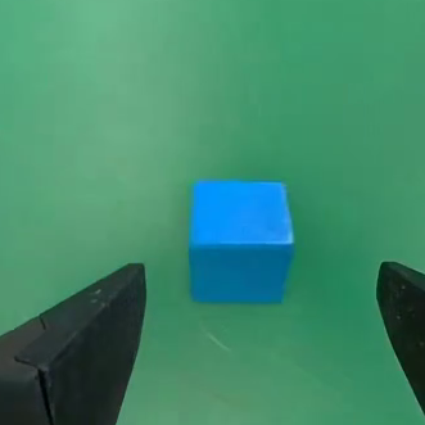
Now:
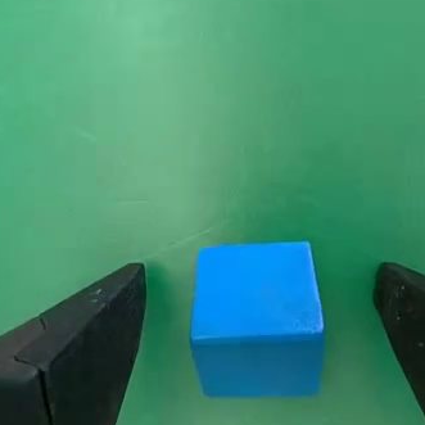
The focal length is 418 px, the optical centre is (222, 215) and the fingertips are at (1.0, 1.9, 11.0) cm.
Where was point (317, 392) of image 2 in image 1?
[285, 299]
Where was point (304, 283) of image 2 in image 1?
[279, 210]
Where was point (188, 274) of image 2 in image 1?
[182, 201]
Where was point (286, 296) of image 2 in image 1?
[264, 218]
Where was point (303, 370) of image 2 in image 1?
[275, 277]
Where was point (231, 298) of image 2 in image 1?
[220, 214]
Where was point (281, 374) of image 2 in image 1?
[255, 277]
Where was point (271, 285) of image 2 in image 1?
[249, 208]
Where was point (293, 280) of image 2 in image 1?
[270, 208]
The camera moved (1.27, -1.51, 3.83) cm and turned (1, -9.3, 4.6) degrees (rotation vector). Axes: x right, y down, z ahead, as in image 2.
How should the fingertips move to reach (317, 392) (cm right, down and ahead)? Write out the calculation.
Match in image 1: (285, 299)
Lens distortion: small
With the camera's turn undone = (285, 299) rotated by (-1, 9.3, -4.6) degrees = (364, 302)
Parallax in y = 302 - 392 = -90 px
Pixels from centre = 302 - 215 = 87 px
Depth = (focal length · move down - pixels from centre · move ahead) / parallax = (418 · (-1.51) - 87 · 3.83) / (-90) = (-631.18 - 333.21) / (-90) = -964.39 / (-90) = 10.7 cm
Right of the camera = (x - centre x) · depth / focal length = (317 - 222) · 10.7 / 418 = 2.4 cm
Down from the camera = (y - centre y) · depth / focal length = (392 - 215) · 10.7 / 418 = 4.5 cm
Offset = (right, down, depth) - fingertips = (2.4, 4.5, 10.7) - (1.0, 1.9, 11.0) = (1.4, 2.6, -0.3) cm
Between the fingers? no
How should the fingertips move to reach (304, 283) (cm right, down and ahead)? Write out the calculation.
Match in image 1: (279, 210)
Lens distortion: small
With the camera's turn undone = (279, 210) rotated by (-1, 9.3, -4.6) degrees = (350, 210)
Parallax in y = 210 - 283 = -73 px
Pixels from centre = 210 - 215 = -5 px
Depth = (focal length · move down - pixels from centre · move ahead) / parallax = (418 · (-1.51) - (-5) · 3.83) / (-73) = (-631.18 - (-19.15)) / (-73) = -612.03 / (-73) = 8.4 cm
Right of the camera = (x - centre x) · depth / focal length = (304 - 222) · 8.4 / 418 = 1.6 cm
Down from the camera = (y - centre y) · depth / focal length = (283 - 215) · 8.4 / 418 = 1.4 cm
Offset = (right, down, depth) - fingertips = (1.6, 1.4, 8.4) - (1.0, 1.9, 11.0) = (0.6, -0.5, -2.6) cm
Between the fingers? maybe
